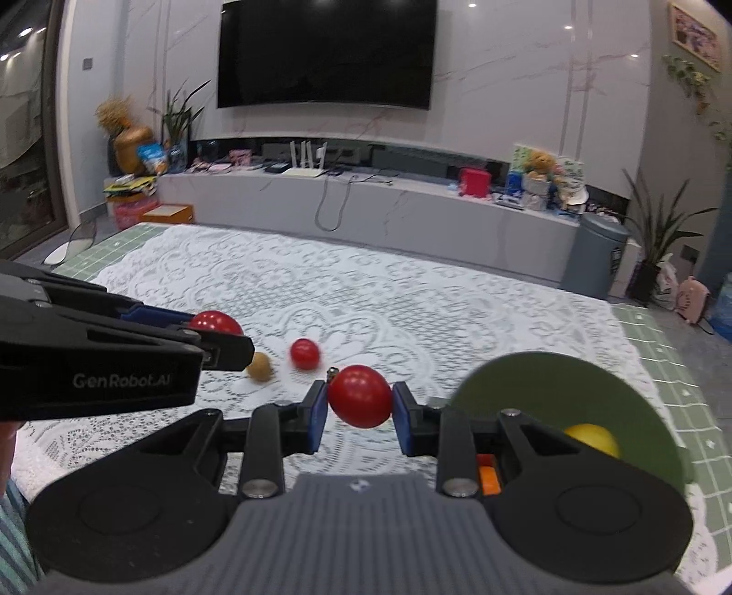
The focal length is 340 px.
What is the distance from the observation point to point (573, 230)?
134.2 centimetres

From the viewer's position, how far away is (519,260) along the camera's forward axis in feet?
4.917

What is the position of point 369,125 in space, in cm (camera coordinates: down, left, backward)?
(-94.2, -4.6, -159.2)

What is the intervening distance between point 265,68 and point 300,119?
1.209ft

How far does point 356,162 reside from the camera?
5.651 feet

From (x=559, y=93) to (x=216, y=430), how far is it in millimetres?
1898

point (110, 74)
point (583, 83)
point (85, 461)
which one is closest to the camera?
point (85, 461)

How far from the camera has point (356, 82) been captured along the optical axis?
1414 millimetres

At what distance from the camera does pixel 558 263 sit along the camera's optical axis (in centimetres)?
144.2

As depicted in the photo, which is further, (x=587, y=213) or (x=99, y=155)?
(x=99, y=155)

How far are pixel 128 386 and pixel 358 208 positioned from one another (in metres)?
1.584

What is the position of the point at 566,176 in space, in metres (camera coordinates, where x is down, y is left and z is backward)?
(-0.655, -1.024, -1.400)

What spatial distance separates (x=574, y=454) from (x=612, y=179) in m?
1.966

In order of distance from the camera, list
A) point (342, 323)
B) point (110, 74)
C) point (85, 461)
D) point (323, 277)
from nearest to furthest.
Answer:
1. point (85, 461)
2. point (342, 323)
3. point (323, 277)
4. point (110, 74)

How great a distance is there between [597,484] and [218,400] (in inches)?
11.86

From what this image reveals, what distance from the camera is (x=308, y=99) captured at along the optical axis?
1509 millimetres

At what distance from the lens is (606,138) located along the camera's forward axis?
1269 millimetres

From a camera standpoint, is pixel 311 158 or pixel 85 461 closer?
pixel 85 461

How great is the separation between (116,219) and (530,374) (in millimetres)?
2410

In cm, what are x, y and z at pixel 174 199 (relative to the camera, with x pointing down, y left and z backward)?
(-66.9, 114.9, -181.2)

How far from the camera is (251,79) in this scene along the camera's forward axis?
1.501m

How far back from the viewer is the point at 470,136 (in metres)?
1.500

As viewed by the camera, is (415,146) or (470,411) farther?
(415,146)
